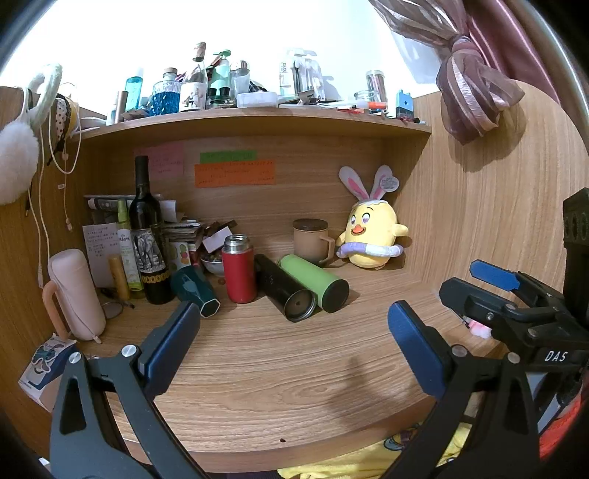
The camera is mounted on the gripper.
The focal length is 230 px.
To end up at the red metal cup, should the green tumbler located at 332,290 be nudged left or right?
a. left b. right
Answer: a
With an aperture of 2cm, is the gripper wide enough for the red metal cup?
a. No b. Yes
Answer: a
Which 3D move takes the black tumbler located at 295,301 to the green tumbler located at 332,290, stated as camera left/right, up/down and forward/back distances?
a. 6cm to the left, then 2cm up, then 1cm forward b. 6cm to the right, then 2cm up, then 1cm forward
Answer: b
